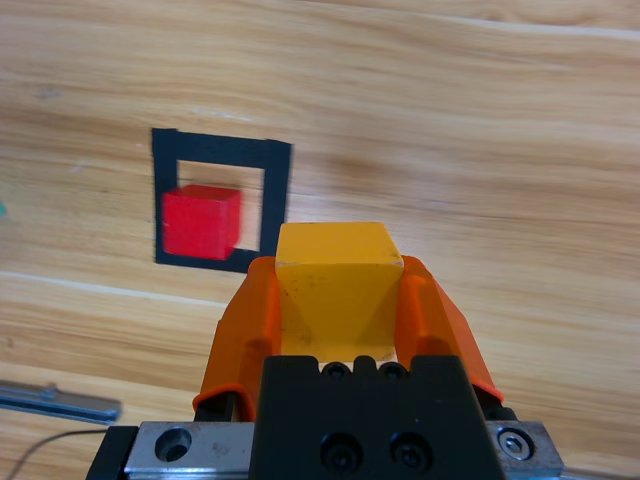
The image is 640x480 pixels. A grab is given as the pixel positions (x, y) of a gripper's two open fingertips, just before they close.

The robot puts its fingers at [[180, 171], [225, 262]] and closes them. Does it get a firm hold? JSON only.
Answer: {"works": true}

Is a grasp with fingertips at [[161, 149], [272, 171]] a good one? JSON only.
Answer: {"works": false, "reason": "misses"}

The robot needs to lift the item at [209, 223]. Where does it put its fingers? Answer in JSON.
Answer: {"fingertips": [[158, 210], [264, 227]]}

